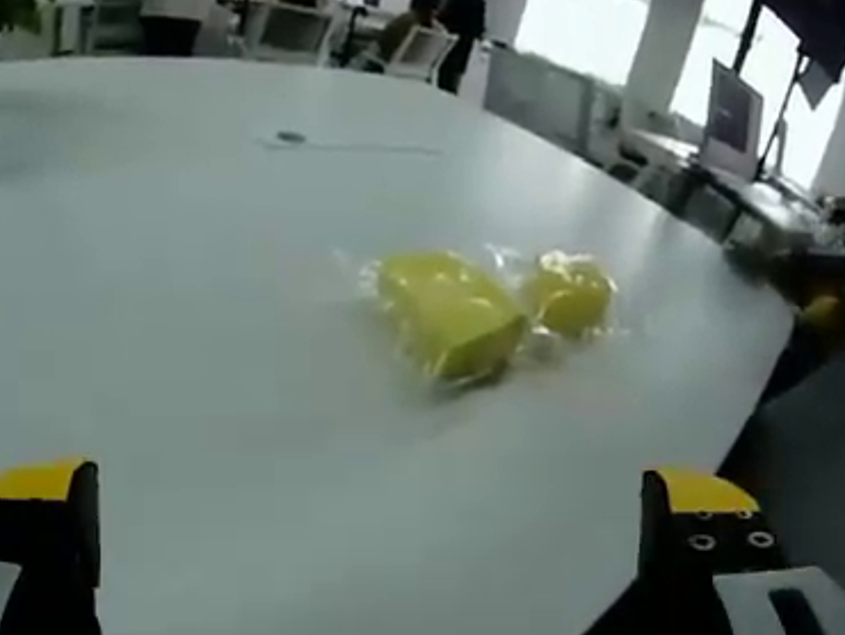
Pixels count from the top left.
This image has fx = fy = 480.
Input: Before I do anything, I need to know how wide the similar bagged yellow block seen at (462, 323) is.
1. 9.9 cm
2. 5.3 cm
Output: 1
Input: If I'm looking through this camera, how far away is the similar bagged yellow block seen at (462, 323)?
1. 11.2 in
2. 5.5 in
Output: 1
